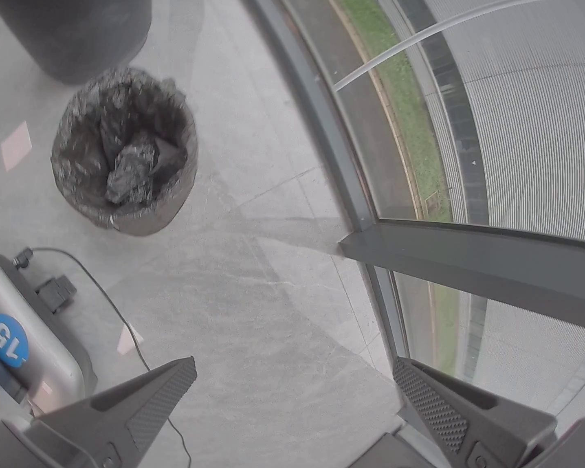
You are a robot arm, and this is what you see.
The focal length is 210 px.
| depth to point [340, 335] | 79.2 centimeters |
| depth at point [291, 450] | 73.9 centimeters |
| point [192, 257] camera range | 52.7 centimeters |
